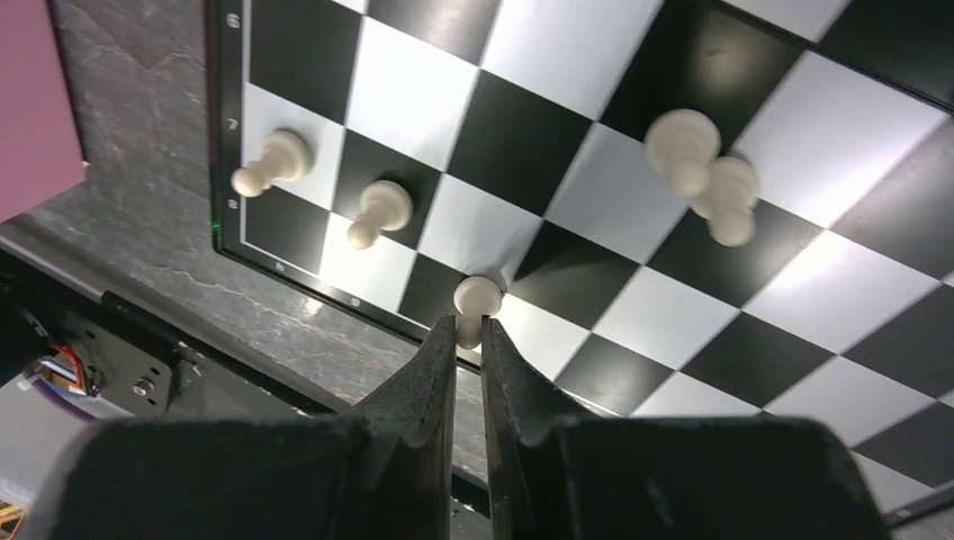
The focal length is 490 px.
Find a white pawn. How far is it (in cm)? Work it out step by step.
Pixel: (286, 160)
Endpoints: (244, 196), (301, 139)
Span in the image = √((301 − 244)² + (196 − 139)²) = 81 px
Actual span ≈ 2.4 cm
Depth = focal length × actual span / span in the image = 490 × 2.4 / 81 = 14.5 cm
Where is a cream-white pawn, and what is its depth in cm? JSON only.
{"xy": [684, 140], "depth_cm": 10.7}
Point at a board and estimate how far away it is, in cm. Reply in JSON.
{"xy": [488, 101], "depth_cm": 12.3}
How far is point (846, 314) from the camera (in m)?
0.131
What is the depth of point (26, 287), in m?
0.260
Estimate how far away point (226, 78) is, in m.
0.141
